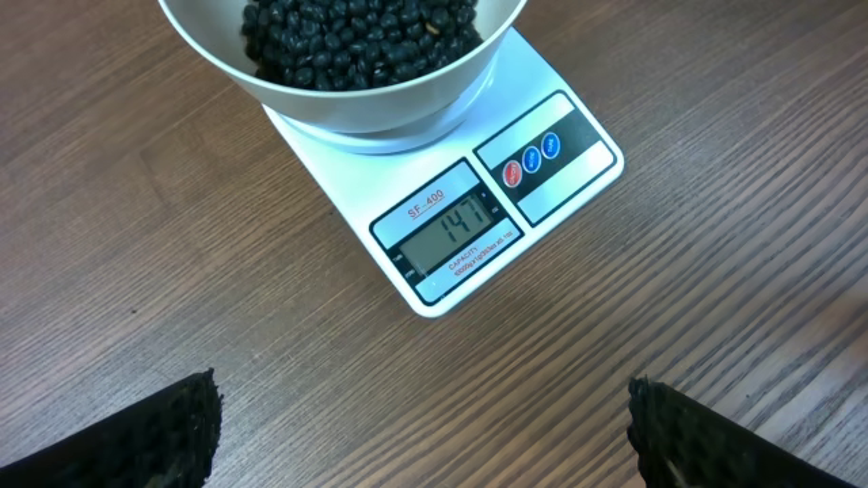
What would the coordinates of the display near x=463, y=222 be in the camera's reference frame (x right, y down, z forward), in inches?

(0.6, -0.5, 9.5)

